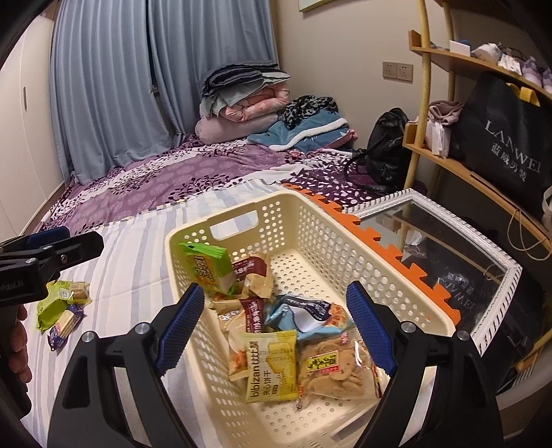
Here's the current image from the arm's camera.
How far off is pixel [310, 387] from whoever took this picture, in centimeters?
Maybe 14.9 cm.
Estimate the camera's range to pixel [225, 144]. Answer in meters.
1.270 m from the camera.
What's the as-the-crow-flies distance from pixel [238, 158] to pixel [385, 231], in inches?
I'd say 31.8 in.
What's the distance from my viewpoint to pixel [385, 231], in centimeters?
Roughly 40.0 cm.
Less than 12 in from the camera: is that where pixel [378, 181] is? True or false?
false
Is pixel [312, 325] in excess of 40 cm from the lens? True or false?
false
